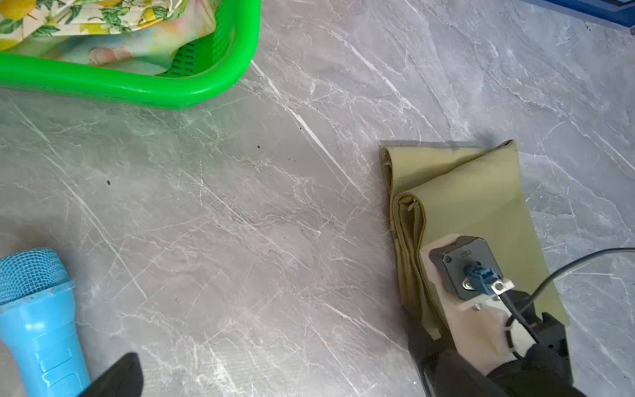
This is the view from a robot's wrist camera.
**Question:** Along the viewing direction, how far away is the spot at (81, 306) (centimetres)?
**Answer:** 22.9 centimetres

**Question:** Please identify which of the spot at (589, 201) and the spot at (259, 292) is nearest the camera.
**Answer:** the spot at (259, 292)

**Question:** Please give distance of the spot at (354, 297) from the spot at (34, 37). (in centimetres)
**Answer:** 33.1 centimetres

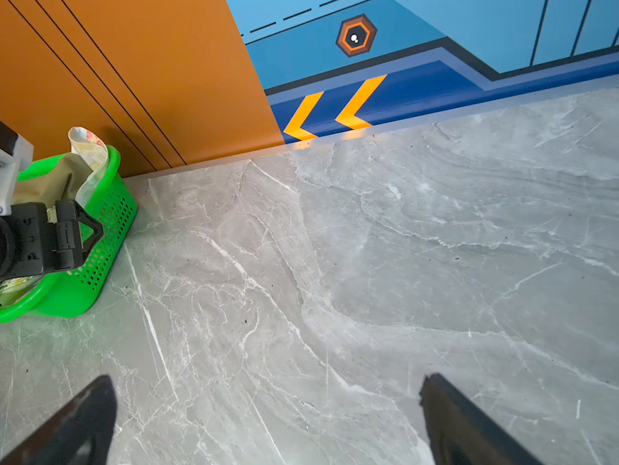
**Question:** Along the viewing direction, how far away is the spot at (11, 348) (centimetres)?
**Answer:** 41.4 centimetres

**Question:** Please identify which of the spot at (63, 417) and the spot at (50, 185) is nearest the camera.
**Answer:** the spot at (63, 417)

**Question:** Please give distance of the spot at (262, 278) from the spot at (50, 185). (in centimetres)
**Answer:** 33.5 centimetres

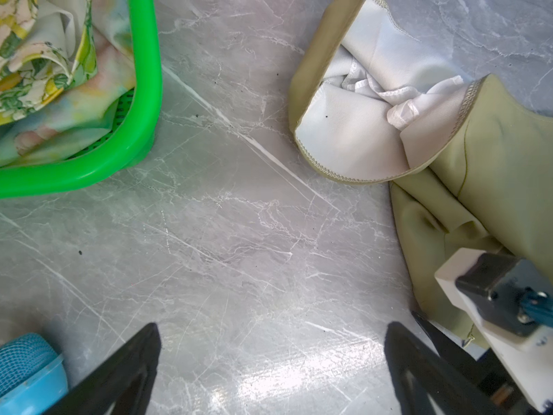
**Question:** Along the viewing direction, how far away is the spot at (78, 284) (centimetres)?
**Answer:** 21.5 centimetres

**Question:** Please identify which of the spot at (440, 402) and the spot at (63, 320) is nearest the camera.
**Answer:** the spot at (440, 402)

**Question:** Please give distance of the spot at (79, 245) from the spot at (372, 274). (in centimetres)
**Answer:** 29.4 centimetres

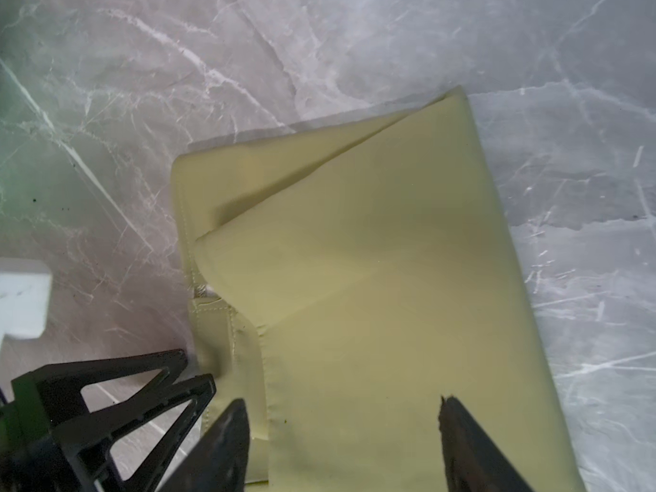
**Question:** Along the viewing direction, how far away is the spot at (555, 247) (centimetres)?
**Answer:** 18.1 centimetres

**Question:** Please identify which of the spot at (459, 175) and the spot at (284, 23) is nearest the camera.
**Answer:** the spot at (459, 175)

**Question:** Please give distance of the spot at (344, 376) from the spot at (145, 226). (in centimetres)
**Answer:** 19.3 centimetres

